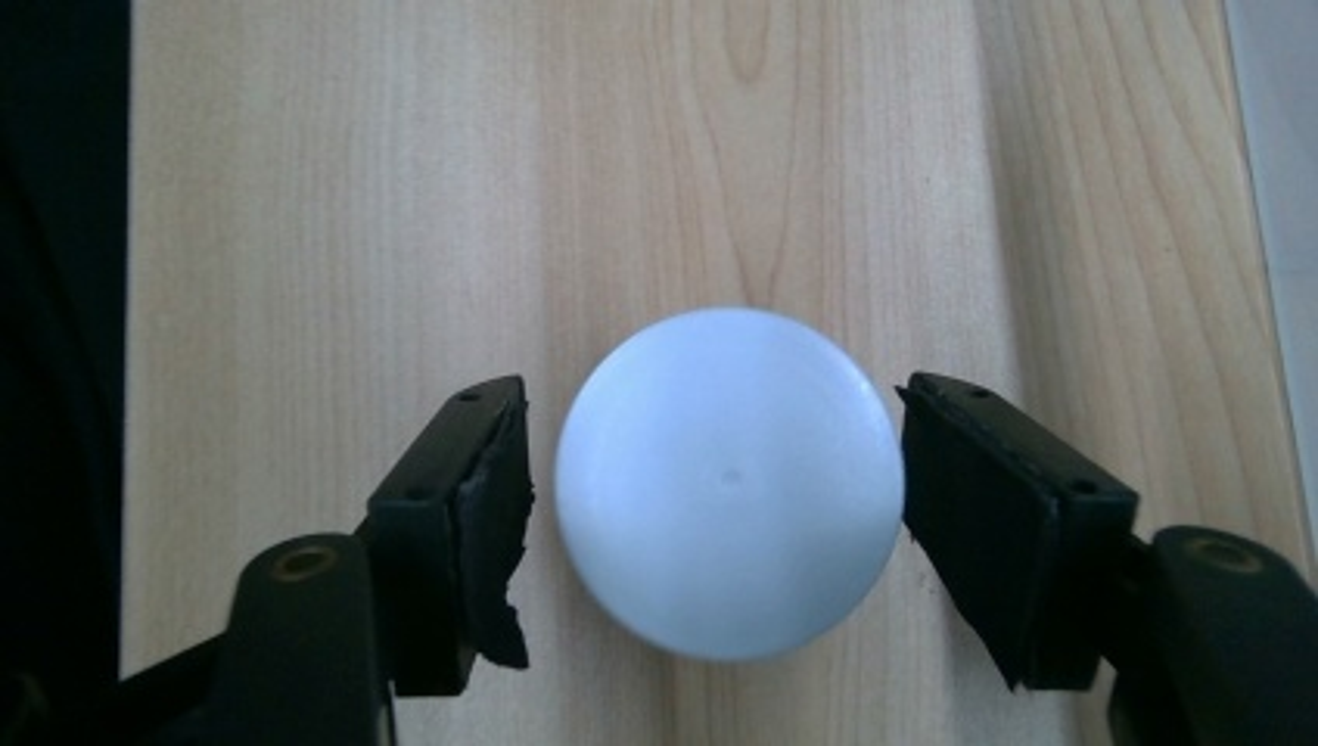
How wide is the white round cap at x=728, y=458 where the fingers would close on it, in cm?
About 4 cm.
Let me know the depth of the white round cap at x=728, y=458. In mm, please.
About 77 mm from the camera.
